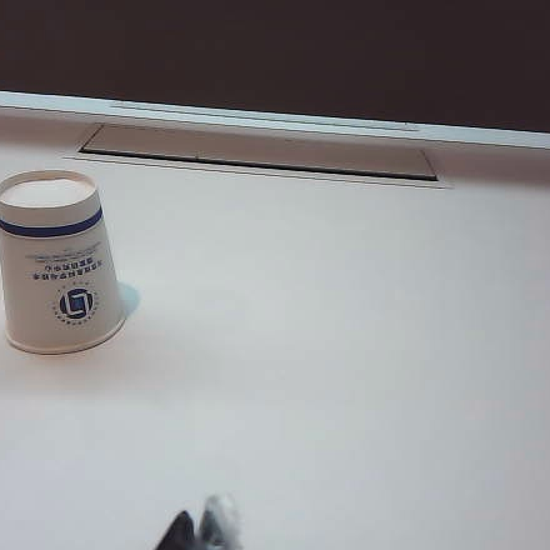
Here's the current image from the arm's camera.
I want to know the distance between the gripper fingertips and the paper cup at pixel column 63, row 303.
241 millimeters
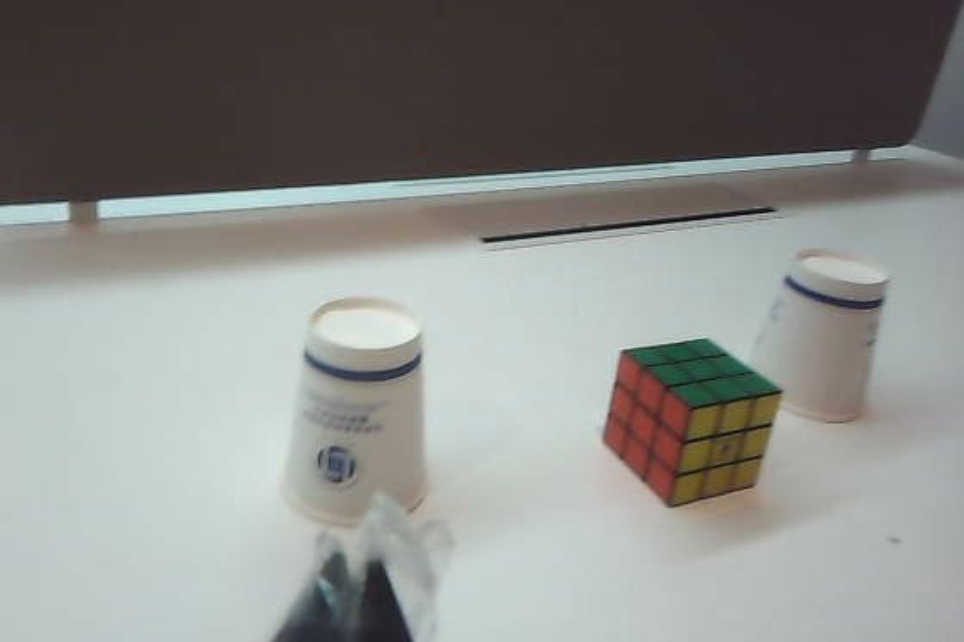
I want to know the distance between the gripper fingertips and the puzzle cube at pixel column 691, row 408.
299 millimeters
